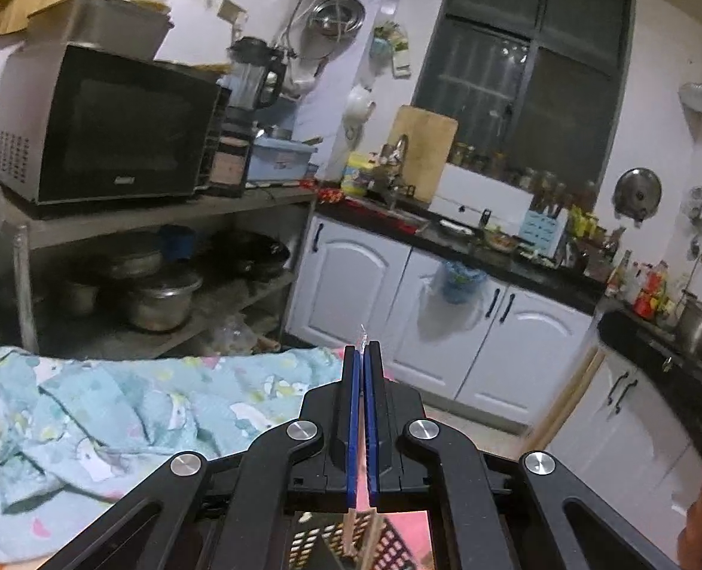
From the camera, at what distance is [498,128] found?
1812 millimetres

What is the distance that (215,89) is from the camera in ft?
2.203

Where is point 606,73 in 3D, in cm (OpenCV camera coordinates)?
(147.4, -120.4, 148.1)

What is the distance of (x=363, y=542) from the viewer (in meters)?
0.302

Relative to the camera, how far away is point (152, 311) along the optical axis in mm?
820

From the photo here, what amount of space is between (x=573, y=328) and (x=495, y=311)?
353 mm

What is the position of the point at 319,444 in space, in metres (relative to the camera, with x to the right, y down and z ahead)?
(-0.007, 0.036, 0.077)

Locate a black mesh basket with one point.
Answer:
(317, 552)

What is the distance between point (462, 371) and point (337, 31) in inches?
62.95

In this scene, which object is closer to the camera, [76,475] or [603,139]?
[76,475]

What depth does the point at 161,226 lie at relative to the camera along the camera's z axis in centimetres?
105.1

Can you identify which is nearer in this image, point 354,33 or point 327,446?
point 327,446

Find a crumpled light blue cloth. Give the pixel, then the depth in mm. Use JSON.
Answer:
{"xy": [87, 429], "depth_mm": 351}

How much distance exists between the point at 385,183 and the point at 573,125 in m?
1.136

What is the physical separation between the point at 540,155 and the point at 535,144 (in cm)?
6.9

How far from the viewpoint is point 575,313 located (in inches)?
50.78

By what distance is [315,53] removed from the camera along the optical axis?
149.0 centimetres

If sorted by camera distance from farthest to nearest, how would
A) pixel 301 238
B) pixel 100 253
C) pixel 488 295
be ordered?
pixel 301 238 > pixel 488 295 > pixel 100 253

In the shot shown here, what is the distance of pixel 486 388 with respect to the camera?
1.493 m

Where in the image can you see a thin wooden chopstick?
(351, 534)
